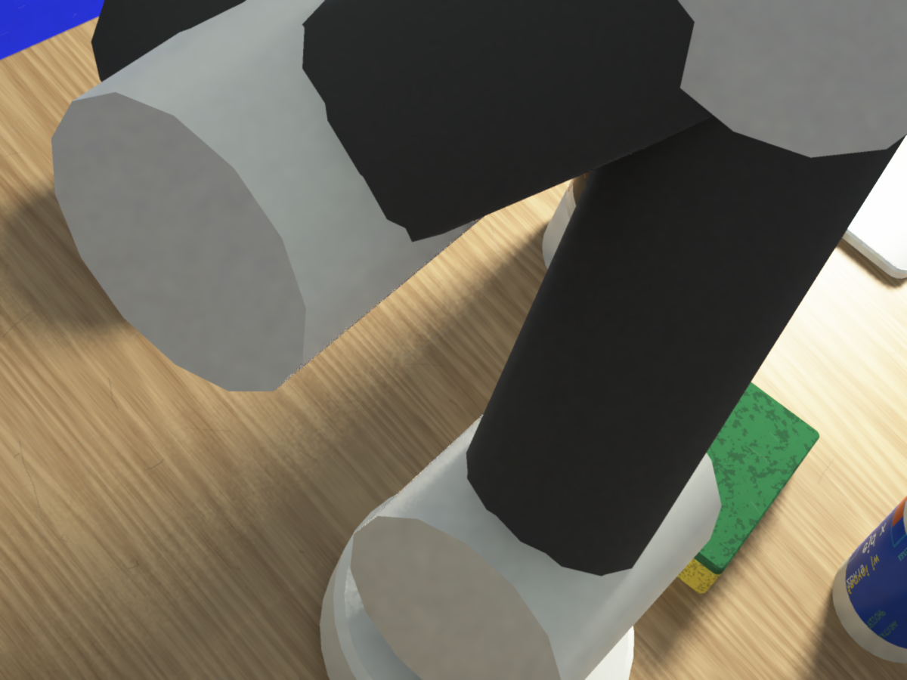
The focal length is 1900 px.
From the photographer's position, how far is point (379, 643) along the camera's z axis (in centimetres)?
80.5

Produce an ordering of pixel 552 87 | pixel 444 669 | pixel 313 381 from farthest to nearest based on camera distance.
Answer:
pixel 313 381, pixel 444 669, pixel 552 87

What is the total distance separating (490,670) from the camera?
74.1 centimetres

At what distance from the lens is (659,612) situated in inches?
35.14

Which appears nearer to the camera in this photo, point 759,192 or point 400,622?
point 759,192

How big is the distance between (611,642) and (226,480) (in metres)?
0.214

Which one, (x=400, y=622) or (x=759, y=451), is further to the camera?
(x=759, y=451)

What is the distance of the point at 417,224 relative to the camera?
0.565 meters

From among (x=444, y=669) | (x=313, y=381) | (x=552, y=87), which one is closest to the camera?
(x=552, y=87)

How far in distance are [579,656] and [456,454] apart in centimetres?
9.3

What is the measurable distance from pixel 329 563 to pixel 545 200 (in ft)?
0.845

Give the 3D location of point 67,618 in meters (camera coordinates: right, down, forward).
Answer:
(-0.165, 0.119, 0.811)

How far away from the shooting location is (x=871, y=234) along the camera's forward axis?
1.056 metres

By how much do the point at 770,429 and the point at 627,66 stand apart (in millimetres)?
458

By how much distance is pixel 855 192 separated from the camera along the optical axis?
552 millimetres

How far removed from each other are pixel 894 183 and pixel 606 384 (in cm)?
51.1

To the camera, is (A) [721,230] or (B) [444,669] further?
(B) [444,669]

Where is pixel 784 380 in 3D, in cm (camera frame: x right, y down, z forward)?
(17.3, 2.1, 99.2)

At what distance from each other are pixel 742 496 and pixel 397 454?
16.6 centimetres

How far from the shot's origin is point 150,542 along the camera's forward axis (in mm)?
841

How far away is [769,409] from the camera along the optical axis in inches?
37.12

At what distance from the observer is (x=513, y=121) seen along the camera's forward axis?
0.526 meters

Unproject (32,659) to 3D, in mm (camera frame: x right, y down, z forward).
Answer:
(-176, 134, 796)
